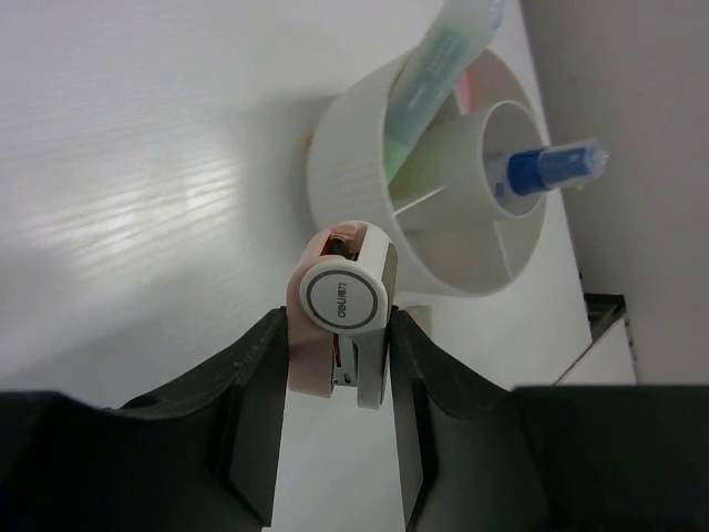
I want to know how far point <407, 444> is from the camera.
3.8 in, roughly.
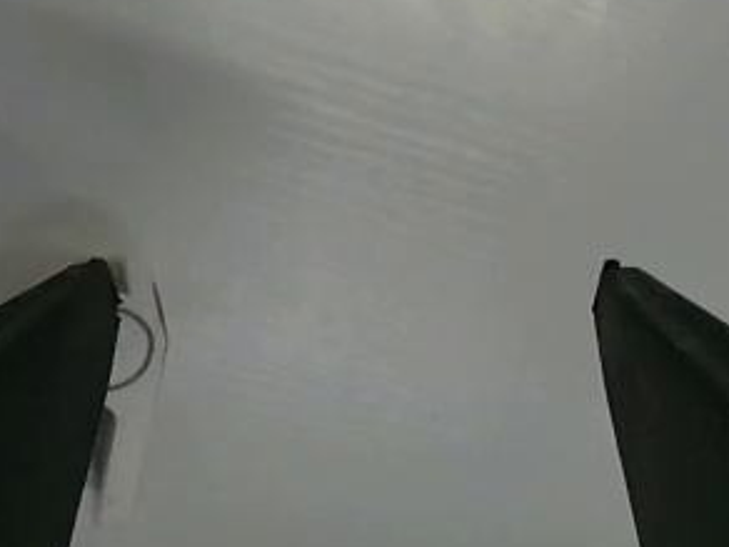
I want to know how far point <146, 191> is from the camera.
9.2 in, roughly.
